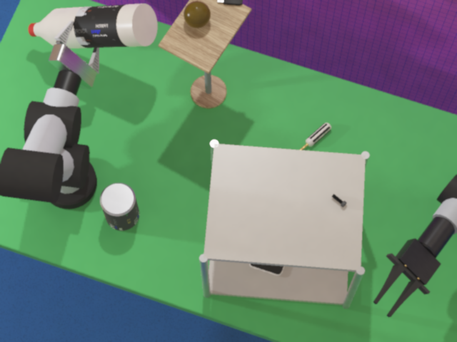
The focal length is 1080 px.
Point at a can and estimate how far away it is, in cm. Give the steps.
Location: (119, 206)
Edges: (103, 212), (136, 201)
Size in the image = sqrt((136 - 103)**2 + (212 - 201)**2) = 35 px
Actual size ~ 7.2 cm
Distance from the camera = focal length * actual size / size in the image = 1080 * 7.2 / 35 = 222.2 cm
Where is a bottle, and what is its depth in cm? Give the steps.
Location: (101, 26)
Edges: (91, 6), (93, 47)
Size in the image = sqrt((93 - 91)**2 + (47 - 6)**2) = 41 px
Actual size ~ 8.5 cm
Distance from the camera = focal length * actual size / size in the image = 1080 * 8.5 / 41 = 223.9 cm
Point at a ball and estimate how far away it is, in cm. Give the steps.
Location: (197, 14)
Edges: (187, 24), (206, 5)
Size in the image = sqrt((206 - 187)**2 + (24 - 5)**2) = 27 px
Actual size ~ 5.1 cm
Distance from the camera = focal length * actual size / size in the image = 1080 * 5.1 / 27 = 204.0 cm
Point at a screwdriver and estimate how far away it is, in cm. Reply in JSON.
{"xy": [317, 135], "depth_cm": 237.8}
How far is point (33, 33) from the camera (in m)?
2.390
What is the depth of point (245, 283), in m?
2.269
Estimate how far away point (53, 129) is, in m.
2.136
